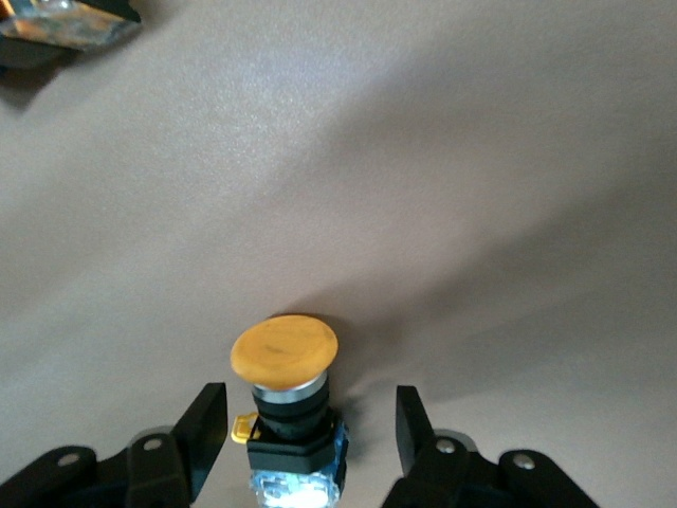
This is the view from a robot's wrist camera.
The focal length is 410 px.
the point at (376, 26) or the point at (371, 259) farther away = The point at (371, 259).
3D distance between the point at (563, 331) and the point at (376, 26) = 12.4 centimeters.
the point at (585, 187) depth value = 13.2 centimeters.
